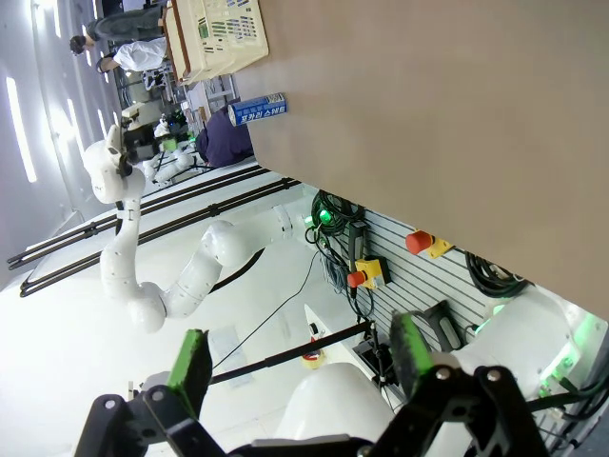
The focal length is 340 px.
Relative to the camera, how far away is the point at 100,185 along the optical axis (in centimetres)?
81.2

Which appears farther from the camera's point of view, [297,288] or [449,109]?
[297,288]

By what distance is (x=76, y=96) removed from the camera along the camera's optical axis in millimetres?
4275

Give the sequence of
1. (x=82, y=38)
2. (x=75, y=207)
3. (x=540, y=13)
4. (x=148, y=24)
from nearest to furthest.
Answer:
1. (x=540, y=13)
2. (x=82, y=38)
3. (x=148, y=24)
4. (x=75, y=207)

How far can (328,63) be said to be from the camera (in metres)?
0.546

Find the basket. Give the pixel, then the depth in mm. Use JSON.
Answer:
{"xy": [224, 29], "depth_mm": 688}

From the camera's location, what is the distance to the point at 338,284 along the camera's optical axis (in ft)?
3.972

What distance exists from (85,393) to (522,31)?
7.012ft

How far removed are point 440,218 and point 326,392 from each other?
0.267 m

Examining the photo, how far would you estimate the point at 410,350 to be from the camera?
11.5 cm

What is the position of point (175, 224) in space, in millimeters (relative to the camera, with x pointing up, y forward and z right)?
(56, 1643, -641)

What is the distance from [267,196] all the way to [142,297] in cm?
101.1

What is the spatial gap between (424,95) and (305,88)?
1.127ft

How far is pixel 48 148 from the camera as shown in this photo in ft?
10.157

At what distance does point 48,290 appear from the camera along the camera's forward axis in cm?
147.2

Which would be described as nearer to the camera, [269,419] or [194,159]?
[269,419]

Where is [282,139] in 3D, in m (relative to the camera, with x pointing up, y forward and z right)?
(0.254, 0.886, -0.056)

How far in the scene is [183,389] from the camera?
0.345 feet

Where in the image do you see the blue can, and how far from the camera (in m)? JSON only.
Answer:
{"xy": [257, 109], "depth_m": 0.764}
